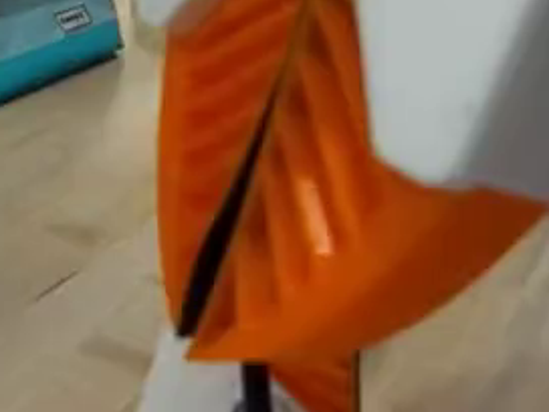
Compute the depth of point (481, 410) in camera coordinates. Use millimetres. 348 mm.
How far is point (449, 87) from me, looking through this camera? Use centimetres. 5.8 cm.
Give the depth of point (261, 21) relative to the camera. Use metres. 0.094 m.
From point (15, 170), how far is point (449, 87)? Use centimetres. 47.0 cm.
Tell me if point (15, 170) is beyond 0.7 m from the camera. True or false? False.
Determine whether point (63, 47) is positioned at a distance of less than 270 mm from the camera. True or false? False.
